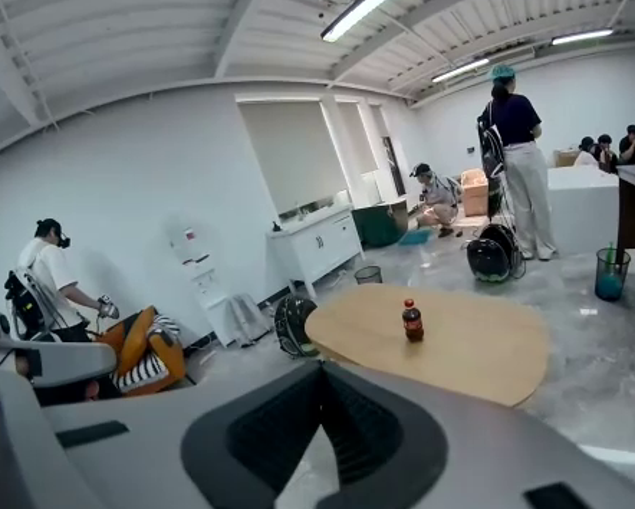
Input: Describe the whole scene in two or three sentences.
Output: Several people are spread around a bright room with white walls and a shiny grey floor, and some of them wear backpack-like gear. One person on the left leans over an orange item with striped fabric, while another stands on the right and others are farther back. A light wooden table is in the middle, and part of a grey and black gripper fills the bottom of the view.
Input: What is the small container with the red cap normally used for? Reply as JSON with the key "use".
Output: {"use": "holding a drink"}
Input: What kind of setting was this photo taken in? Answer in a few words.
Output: A large indoor room
Input: Along the viewing direction, how far away is the point at (214,99) (feet)? Roughly is fine. Answer in a sentence.
Output: The distance from the camera to the point at (214,99) is 7 feet.
Input: How far off is the table at pixel (466,348) from whoever took this picture (feet)? Roughly is fine. Answer in a sentence.
Output: The estimated depth of the table at pixel (466,348) from the camera is 2 feet.
